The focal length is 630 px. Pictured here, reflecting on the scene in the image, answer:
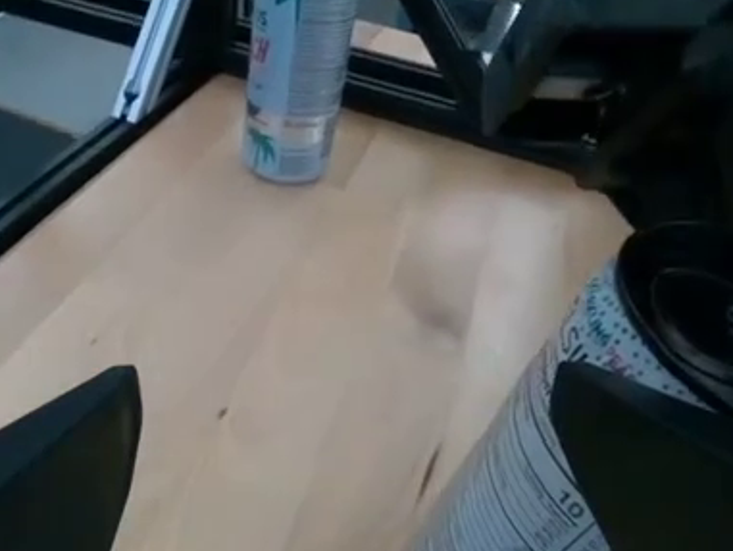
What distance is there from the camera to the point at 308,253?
1.144 feet

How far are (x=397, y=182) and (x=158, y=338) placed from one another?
8.09 inches

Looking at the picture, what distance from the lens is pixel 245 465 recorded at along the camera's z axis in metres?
0.241

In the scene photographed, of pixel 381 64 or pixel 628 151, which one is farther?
pixel 381 64

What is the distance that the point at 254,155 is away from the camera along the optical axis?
37.9cm

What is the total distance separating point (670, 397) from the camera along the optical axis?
95 mm

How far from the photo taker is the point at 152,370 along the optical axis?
0.266 metres

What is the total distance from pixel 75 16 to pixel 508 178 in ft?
1.222

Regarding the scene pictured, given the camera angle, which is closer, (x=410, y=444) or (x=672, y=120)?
(x=672, y=120)

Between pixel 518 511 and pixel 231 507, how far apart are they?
126 mm

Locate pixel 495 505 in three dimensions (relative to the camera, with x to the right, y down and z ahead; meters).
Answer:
(0.029, 0.053, 0.147)

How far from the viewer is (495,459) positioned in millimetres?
150

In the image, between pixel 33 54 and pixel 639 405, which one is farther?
pixel 33 54

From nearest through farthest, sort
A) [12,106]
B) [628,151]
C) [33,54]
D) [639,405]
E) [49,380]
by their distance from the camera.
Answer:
[639,405]
[628,151]
[49,380]
[12,106]
[33,54]

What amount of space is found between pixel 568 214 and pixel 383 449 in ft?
0.784

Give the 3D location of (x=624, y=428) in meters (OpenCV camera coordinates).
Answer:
(0.036, 0.022, 0.093)

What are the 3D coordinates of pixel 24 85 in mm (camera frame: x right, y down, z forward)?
(-1117, -621, 1917)

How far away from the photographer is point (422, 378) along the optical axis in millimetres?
296

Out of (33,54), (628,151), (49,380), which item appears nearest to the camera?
(628,151)

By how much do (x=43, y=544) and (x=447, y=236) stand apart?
1.101 feet

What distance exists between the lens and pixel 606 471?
97 millimetres

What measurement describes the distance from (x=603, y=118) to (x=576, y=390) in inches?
3.43

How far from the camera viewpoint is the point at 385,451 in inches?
10.27
